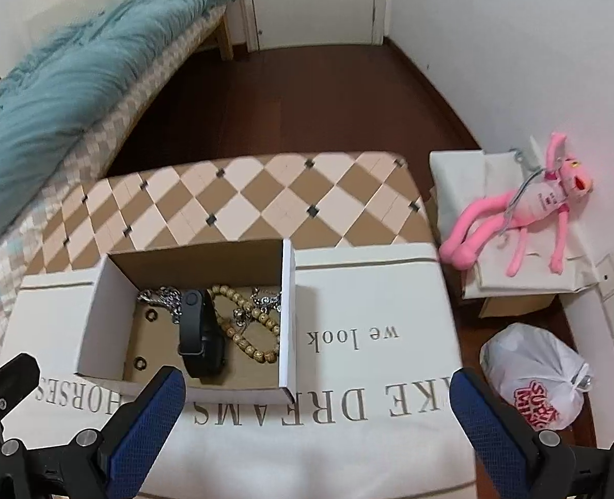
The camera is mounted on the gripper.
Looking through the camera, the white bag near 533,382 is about 47.8 centimetres away.
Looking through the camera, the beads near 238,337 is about 27.2 centimetres away.
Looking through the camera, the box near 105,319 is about 24.6 centimetres away.
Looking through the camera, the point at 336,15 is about 171.6 centimetres away.
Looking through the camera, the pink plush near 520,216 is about 63.0 centimetres away.
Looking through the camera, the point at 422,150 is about 114.8 centimetres away.
